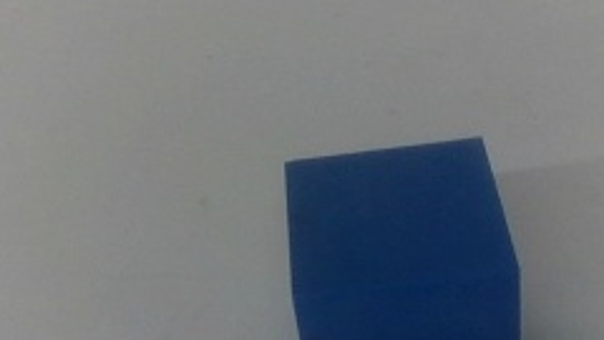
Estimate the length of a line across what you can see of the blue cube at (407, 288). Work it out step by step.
Physical size ~ 4.5 cm
Edge pixels: (295, 300), (518, 277)
Size in pixels = sqrt((518 - 295)**2 + (300 - 277)**2) = 224 px
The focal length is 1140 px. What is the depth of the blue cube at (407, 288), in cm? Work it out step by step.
Depth = focal length * physical size / size in pixels = 1140 * 4.5 / 224 = 22.9 cm
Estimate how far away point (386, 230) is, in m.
0.244
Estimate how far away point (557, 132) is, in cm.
34.7
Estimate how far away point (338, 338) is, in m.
0.241
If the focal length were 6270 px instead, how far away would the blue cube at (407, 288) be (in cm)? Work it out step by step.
Depth = focal length * physical size / size in pixels = 6270 * 4.5 / 224 = 126.0 cm
